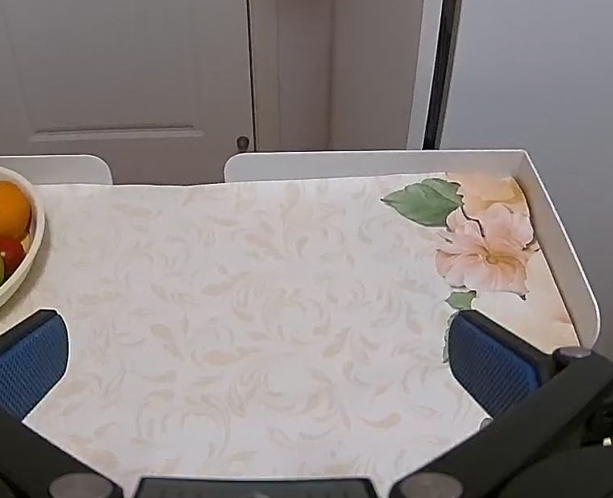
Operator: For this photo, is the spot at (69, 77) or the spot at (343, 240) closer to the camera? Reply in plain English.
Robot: From the camera's viewpoint, the closer of the spot at (69, 77) and the spot at (343, 240) is the spot at (343, 240).
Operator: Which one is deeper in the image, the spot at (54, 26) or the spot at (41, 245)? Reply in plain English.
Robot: Of the spot at (41, 245) and the spot at (54, 26), the one farther from the camera is the spot at (54, 26).
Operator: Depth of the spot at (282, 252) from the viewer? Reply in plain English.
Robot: Measured from the camera, the spot at (282, 252) is 47.6 cm away.
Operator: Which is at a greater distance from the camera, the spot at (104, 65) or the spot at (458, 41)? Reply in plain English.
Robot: Of the spot at (104, 65) and the spot at (458, 41), the more remote from the camera is the spot at (104, 65).
